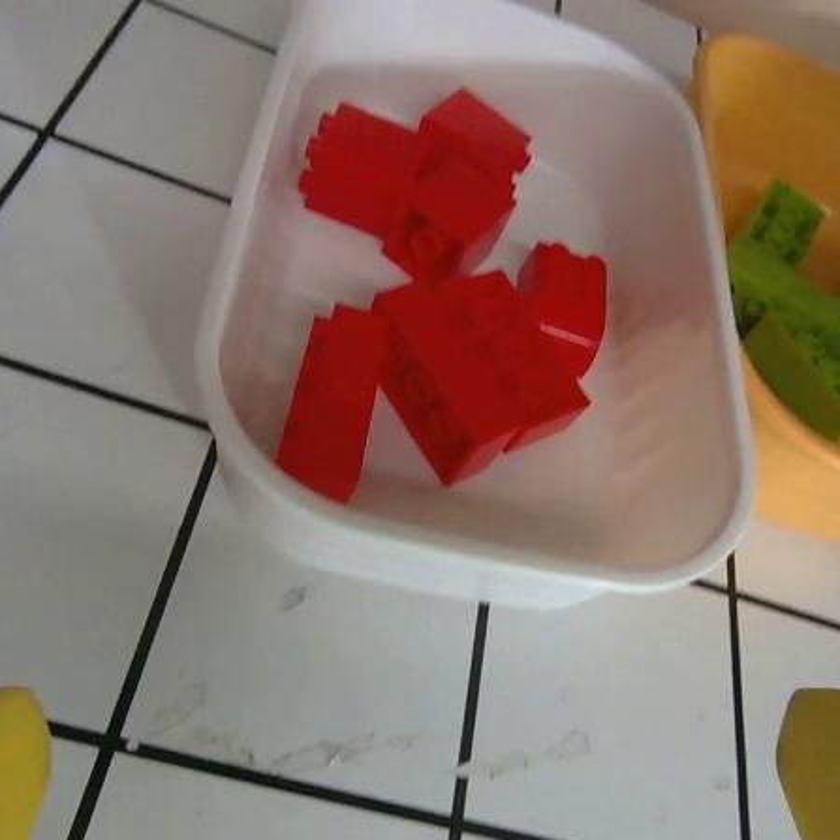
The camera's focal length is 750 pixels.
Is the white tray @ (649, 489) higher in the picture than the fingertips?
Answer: Yes.
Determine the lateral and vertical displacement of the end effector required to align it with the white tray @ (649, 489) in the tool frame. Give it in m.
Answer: It's 0.084 m to the right and 0.052 m down.
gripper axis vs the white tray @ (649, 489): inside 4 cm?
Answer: No
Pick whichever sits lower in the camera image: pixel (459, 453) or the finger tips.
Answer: The finger tips are lower in the camera image.
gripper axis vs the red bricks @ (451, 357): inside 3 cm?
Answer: Yes
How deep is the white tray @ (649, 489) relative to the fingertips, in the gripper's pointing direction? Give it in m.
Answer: 0.156 m in the pointing direction.
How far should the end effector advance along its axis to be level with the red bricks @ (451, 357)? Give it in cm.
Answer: 16.6 cm more.
